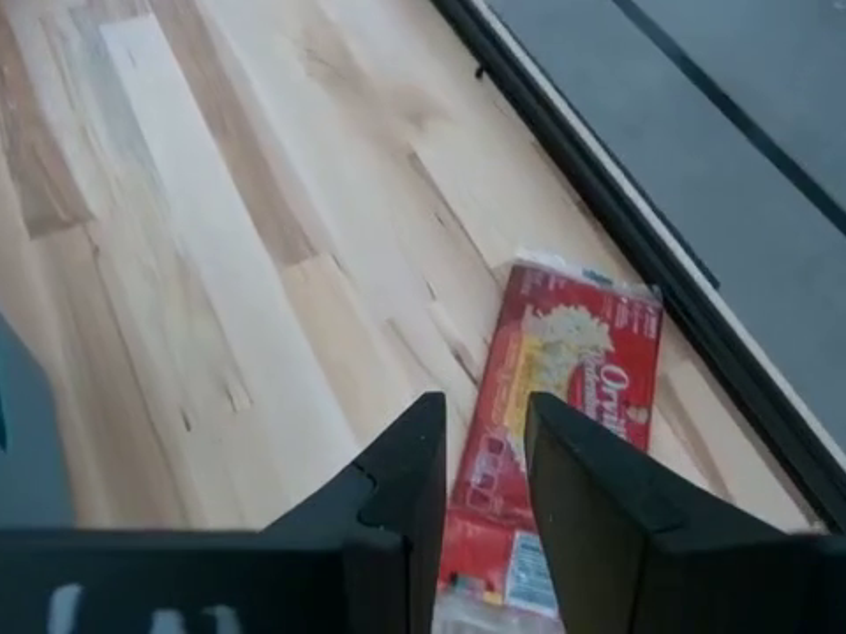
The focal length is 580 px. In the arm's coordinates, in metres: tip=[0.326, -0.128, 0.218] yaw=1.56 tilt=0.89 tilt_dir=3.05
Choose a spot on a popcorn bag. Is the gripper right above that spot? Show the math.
Popcorn bag: at (573, 349)
Spot straight below the gripper: (412, 572)
Error right in the image ≈ 0.097 m
Error up in the image ≈ 0.128 m
Image right, in the arm's axes = (cos(yaw), sin(yaw)) = (cos(1.56), sin(1.56)) = (0.011, 1.000)
Image up, in the arm's axes = (-sin(yaw), cos(yaw)) = (-1.000, 0.011)
Move = error right × image right + error up × image up = 0.097 × (0.011, 1.000) + 0.128 × (-1.000, 0.011) = (-0.127, 0.098) m
New position = tip + move = (0.326, -0.128) + (-0.127, 0.098) = (0.199, -0.030) m
Length of the move = √((-0.127)² + 0.098²) = 0.160 m
Lined up (within 0.02 m)? 0.160 ≥ 0.02, so no
